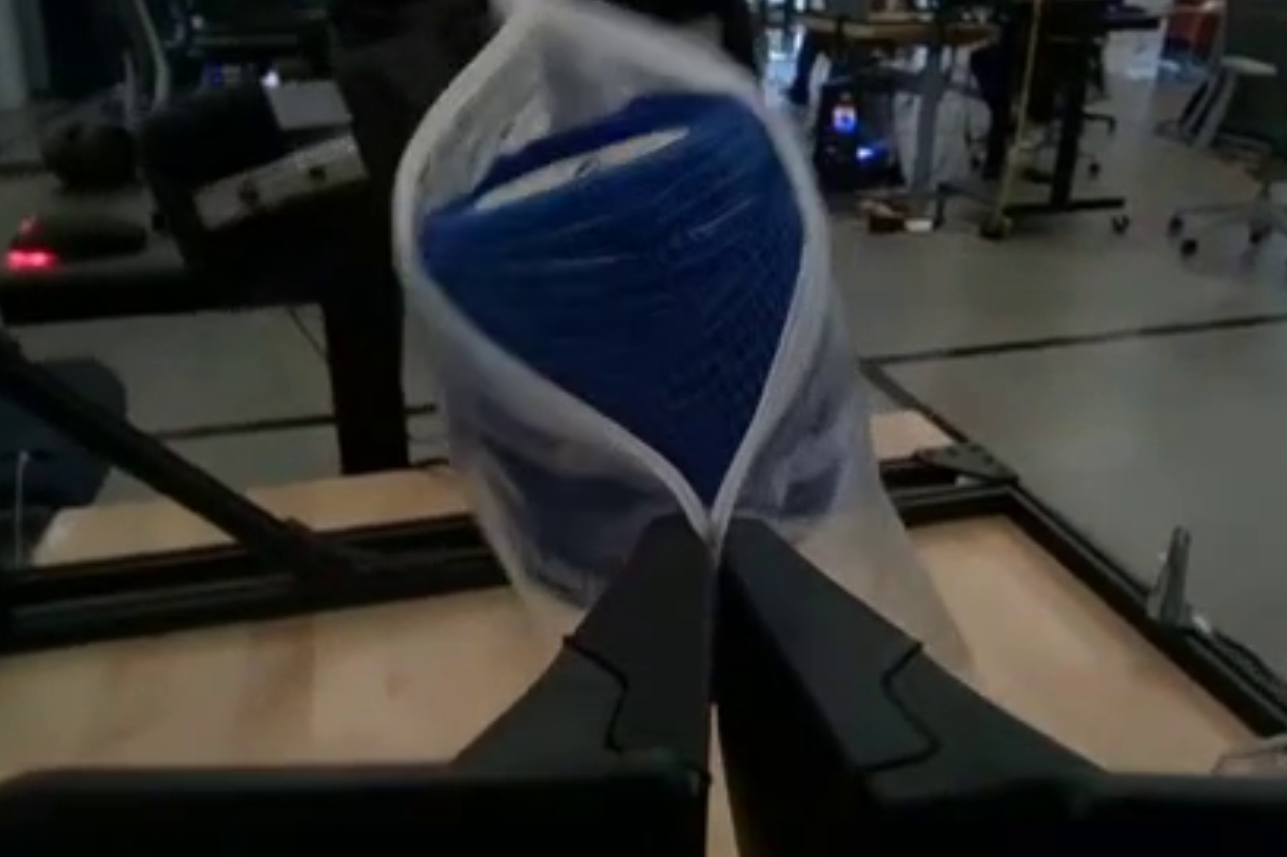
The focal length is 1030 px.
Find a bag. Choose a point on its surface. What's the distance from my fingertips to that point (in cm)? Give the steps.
Where the fingertips would meet: at (707, 559), depth ≈ 10.9 cm
Bag: at (596, 96), depth ≈ 13.6 cm
Forward = object depth − fingertip depth = 13.6 − 10.9 = 2.7 cm
Right of the fingertips ≈ -1.2 cm
Down from the fingertips ≈ -5.7 cm
Total distance = √(forward² + right² + down²) = √(2.7² + (-1.2)² + (-5.7)²) = 6.4 cm
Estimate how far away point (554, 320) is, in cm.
12.4
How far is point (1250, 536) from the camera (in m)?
2.32
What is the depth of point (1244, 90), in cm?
417.7
